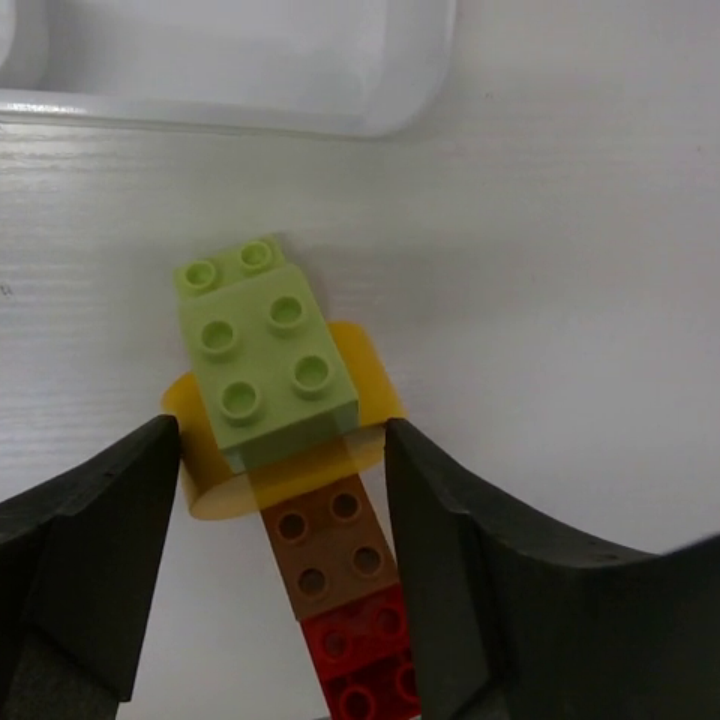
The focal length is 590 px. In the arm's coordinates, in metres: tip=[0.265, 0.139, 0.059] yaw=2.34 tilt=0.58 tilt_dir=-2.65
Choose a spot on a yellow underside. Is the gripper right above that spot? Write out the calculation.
Yellow underside: pixel (218, 494)
Going straight down, the gripper lands at: (279, 431)
Gap right in the picture: about -0.016 m
Gap up in the picture: about -0.014 m
Picture right, in the arm's axes = (cos(yaw), sin(yaw)) = (cos(2.34), sin(2.34)) = (-0.696, 0.718)
Picture up, in the arm's axes = (-sin(yaw), cos(yaw)) = (-0.718, -0.696)
Move = gap right * picture right + gap up * picture up = -0.016 * (-0.696, 0.718) + (-0.014) * (-0.718, -0.696) = (0.021, -0.002) m
Goal = tip + move = (0.265, 0.139) + (0.021, -0.002) = (0.286, 0.137) m
Length of the move = sqrt(0.021^2 + (-0.002)^2) = 0.021 m
Lined up (within 0.02 m)? 0.021 >= 0.02, so no
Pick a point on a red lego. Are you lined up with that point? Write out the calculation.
Red lego: pixel (365, 630)
Going straight down, the gripper lands at: (279, 431)
Gap right in the picture: about 0.018 m
Gap up in the picture: about -0.046 m
Picture right, in the arm's axes = (cos(yaw), sin(yaw)) = (cos(2.34), sin(2.34)) = (-0.696, 0.718)
Picture up, in the arm's axes = (-sin(yaw), cos(yaw)) = (-0.718, -0.696)
Move = gap right * picture right + gap up * picture up = 0.018 * (-0.696, 0.718) + (-0.046) * (-0.718, -0.696) = (0.020, 0.045) m
Goal = tip + move = (0.265, 0.139) + (0.020, 0.045) = (0.285, 0.184) m
Length of the move = sqrt(0.020^2 + 0.045^2) = 0.049 m
Lined up (within 0.02 m)? 0.049 >= 0.02, so no
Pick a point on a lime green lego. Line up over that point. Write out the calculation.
Lime green lego: pixel (278, 390)
Going straight down, the gripper lands at: (279, 431)
Gap right in the picture: about -0.002 m
Gap up in the picture: about 0.018 m
Picture right, in the arm's axes = (cos(yaw), sin(yaw)) = (cos(2.34), sin(2.34)) = (-0.696, 0.718)
Picture up, in the arm's axes = (-sin(yaw), cos(yaw)) = (-0.718, -0.696)
Move = gap right * picture right + gap up * picture up = -0.002 * (-0.696, 0.718) + 0.018 * (-0.718, -0.696) = (-0.012, -0.014) m
Goal = tip + move = (0.265, 0.139) + (-0.012, -0.014) = (0.253, 0.125) m
Length of the move = sqrt((-0.012)^2 + (-0.014)^2) = 0.018 m
Lined up before the move (within 0.02 m)? 0.018 < 0.02, so yes
